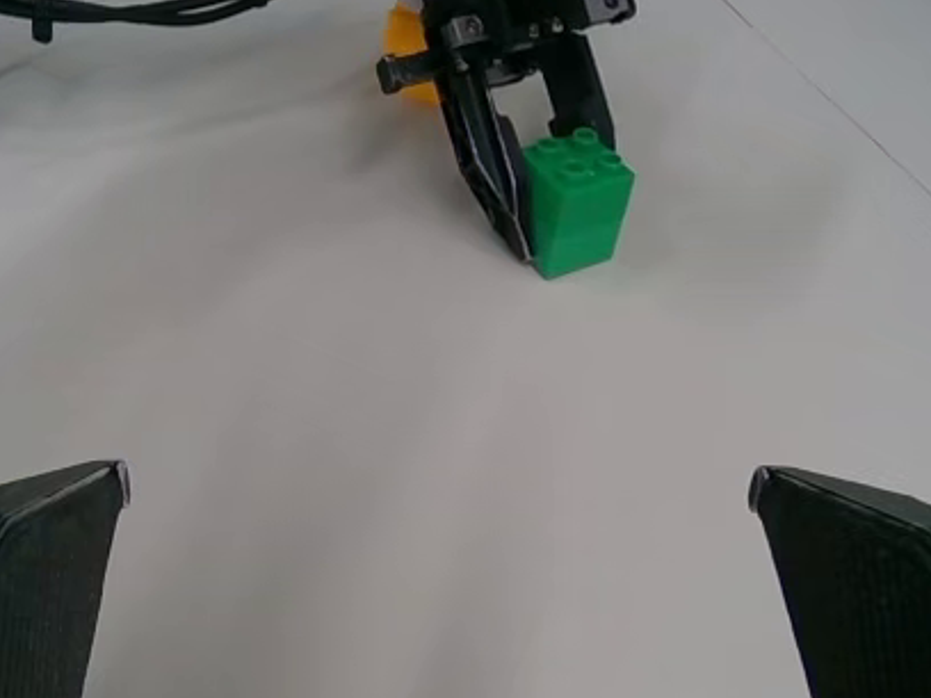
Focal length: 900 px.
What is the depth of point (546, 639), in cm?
24.0
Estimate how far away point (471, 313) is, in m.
0.322
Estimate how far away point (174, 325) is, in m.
0.320
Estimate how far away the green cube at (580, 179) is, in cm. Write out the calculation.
Real size ≈ 4.7 cm
Endpoints: (577, 131), (586, 265)
Apparent size = √((586 - 577)² + (265 - 131)²) = 134 px
Distance from the camera = focal length × real size / apparent size = 900 × 4.7 / 134 = 31.6 cm
